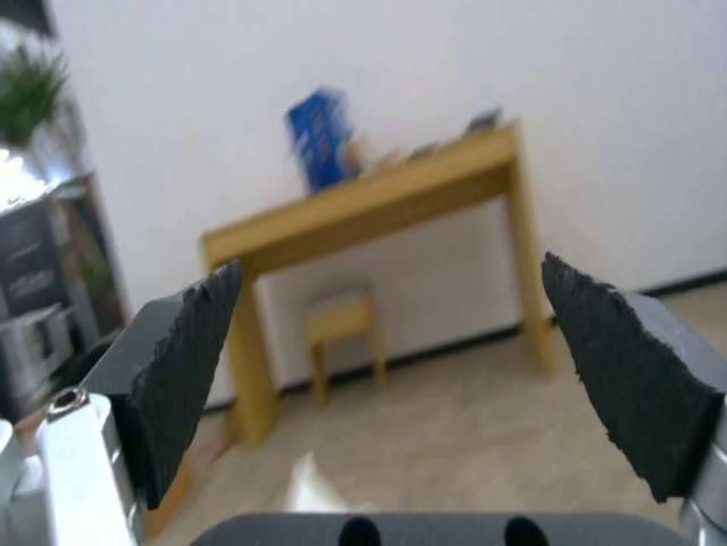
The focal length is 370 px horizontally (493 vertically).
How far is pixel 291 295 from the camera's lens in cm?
200.6

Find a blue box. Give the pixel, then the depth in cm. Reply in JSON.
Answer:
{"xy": [322, 148], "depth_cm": 150.4}

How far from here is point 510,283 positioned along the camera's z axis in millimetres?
1780

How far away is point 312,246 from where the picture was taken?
1.872 metres

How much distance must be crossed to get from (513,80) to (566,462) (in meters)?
1.227

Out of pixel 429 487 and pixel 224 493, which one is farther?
pixel 224 493

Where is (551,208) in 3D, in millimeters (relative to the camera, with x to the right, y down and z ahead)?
(868, -227, 1709)

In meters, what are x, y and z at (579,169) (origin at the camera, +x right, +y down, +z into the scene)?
(0.973, -0.356, 1.663)

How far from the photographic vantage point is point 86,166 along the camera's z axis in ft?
6.898

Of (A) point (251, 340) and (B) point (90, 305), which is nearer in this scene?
(A) point (251, 340)

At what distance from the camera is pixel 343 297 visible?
182.3 cm

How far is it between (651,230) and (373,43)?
1411mm

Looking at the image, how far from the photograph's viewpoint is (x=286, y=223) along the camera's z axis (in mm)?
1537

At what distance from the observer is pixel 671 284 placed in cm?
165.7

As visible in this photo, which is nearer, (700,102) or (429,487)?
(429,487)

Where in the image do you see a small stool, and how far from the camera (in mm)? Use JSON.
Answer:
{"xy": [341, 322], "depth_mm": 1816}

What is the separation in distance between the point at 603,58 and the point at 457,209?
0.772 m

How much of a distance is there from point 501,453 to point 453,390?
0.430m

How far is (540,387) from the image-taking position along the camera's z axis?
1356 millimetres
